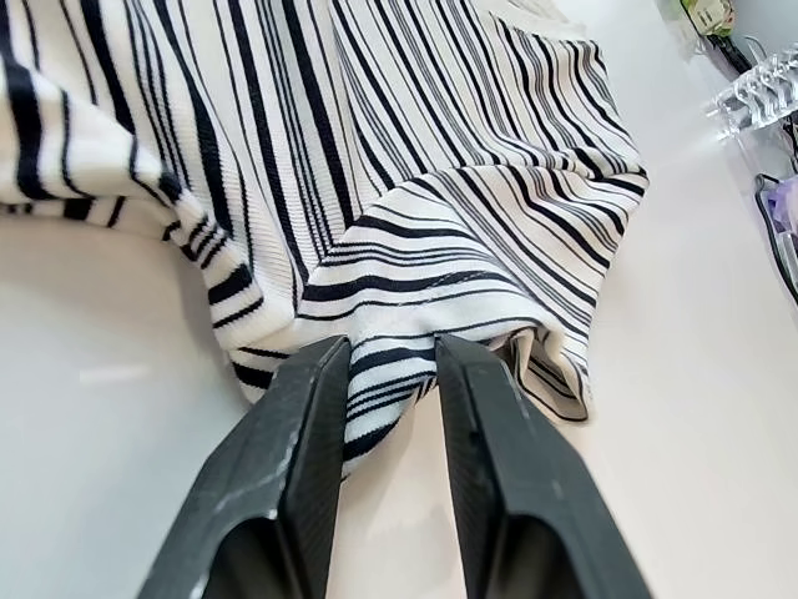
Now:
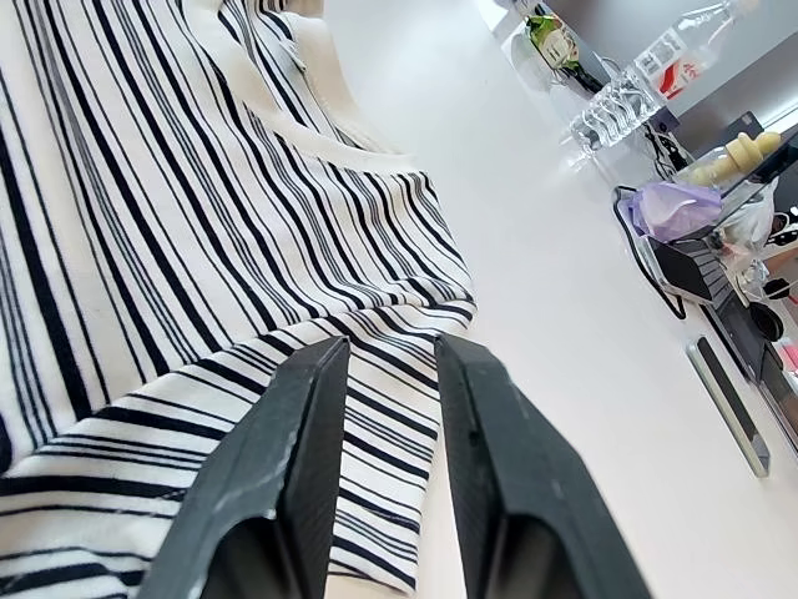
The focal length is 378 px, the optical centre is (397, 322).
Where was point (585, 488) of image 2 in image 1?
on the gripper
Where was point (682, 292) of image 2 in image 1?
out of view
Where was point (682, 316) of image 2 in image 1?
out of view
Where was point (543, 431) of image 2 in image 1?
on the gripper
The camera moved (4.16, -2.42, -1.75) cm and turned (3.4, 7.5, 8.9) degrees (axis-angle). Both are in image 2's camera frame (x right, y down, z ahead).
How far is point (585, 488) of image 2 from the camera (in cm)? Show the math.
In image 1: it moves with the camera, so can't triangulate
Depth: about 5.6 cm
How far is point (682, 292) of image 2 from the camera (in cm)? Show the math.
In image 1: out of view, so can't triangulate
Depth: about 53.7 cm
